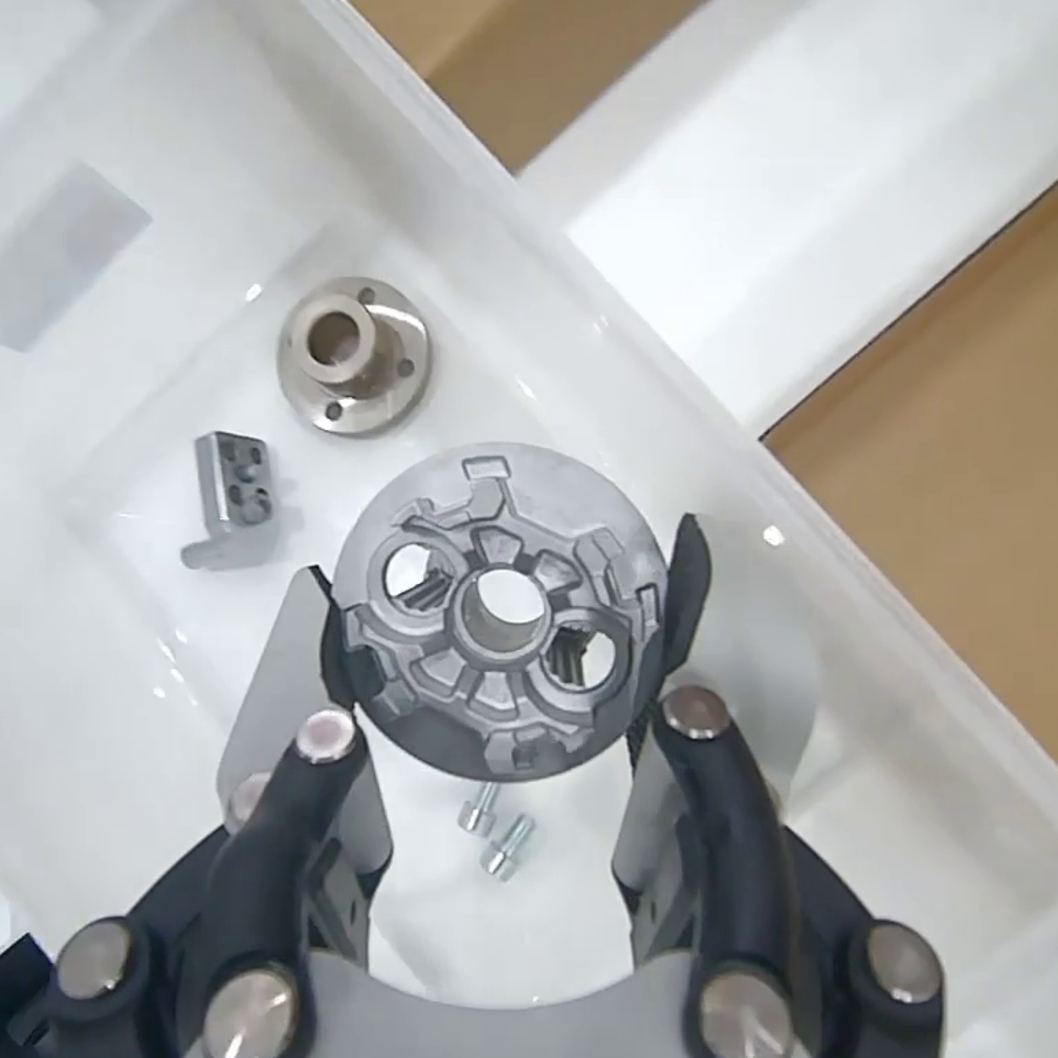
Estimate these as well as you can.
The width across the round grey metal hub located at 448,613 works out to 5 centimeters.
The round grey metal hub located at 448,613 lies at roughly 11 centimeters from the camera.
